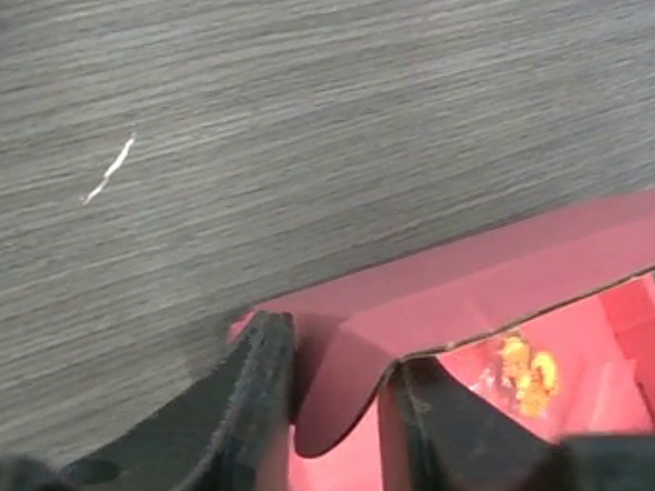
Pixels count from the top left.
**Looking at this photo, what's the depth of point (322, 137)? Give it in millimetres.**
240

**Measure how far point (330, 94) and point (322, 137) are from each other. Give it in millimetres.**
15

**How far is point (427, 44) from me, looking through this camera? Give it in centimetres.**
25.7

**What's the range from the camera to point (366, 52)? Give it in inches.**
9.8

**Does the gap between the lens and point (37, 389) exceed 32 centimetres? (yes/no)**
no

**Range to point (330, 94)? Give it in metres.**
0.243

